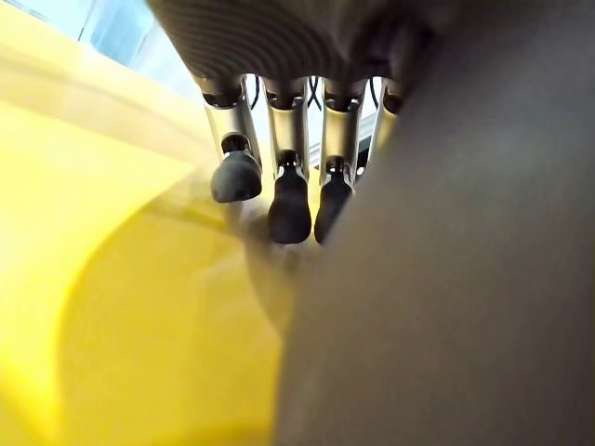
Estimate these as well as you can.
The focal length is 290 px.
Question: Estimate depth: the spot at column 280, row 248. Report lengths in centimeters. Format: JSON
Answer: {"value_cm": 12.9}

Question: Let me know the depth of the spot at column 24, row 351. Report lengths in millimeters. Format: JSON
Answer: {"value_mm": 63}

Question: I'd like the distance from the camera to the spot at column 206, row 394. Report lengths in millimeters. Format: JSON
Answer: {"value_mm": 86}

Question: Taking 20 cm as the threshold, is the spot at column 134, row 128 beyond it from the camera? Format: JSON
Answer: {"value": false}

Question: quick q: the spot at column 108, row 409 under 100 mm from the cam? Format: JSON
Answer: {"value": true}

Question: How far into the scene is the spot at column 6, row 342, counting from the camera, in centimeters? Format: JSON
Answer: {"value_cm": 6.1}

